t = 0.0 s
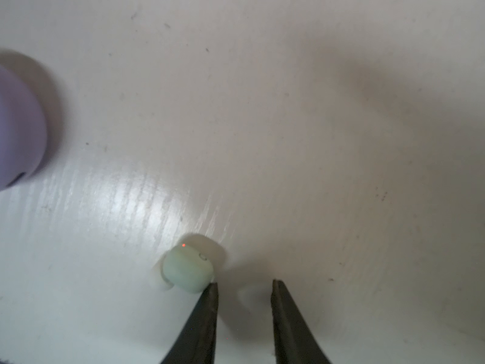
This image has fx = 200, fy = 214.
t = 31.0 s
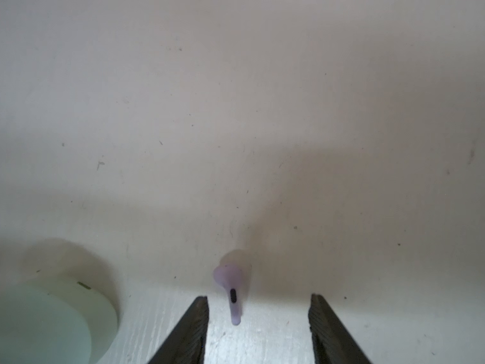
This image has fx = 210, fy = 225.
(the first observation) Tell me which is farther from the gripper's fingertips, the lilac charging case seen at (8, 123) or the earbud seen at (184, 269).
The lilac charging case
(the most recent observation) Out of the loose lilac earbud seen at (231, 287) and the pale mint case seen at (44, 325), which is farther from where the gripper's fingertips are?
The pale mint case
